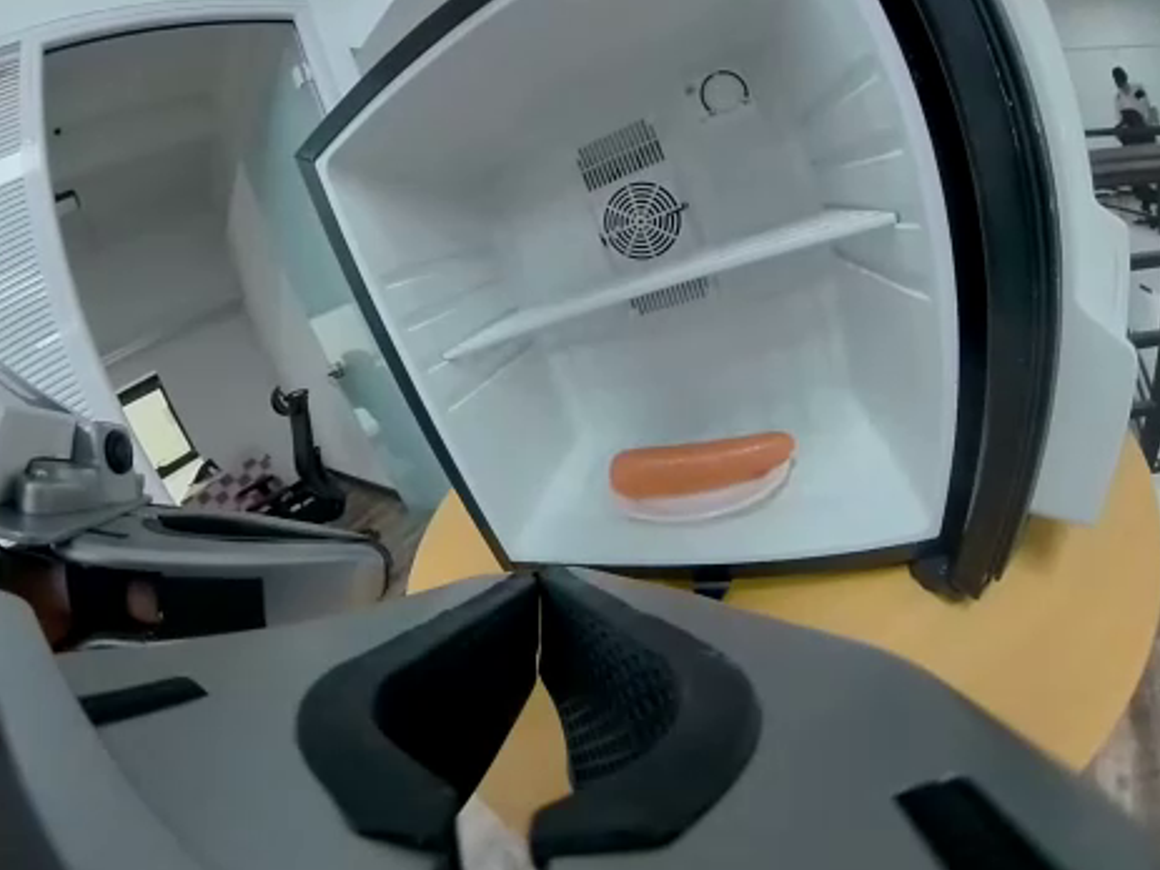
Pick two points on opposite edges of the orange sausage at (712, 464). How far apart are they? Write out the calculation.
Actual size ≈ 17.4 cm
Edges: (609, 478), (793, 454)
Size in pixels = √((793 - 609)² + (478 - 454)²) = 186 px
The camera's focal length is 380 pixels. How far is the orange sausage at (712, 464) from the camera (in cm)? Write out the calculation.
Depth = focal length · actual size / size in pixels = 380 · 17.4 / 186 = 35.5 cm
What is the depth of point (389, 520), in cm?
234.8
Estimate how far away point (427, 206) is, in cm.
35.7
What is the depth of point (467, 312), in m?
0.386
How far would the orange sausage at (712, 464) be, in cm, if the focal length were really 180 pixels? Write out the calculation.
Depth = focal length · actual size / size in pixels = 180 · 17.4 / 186 = 16.8 cm
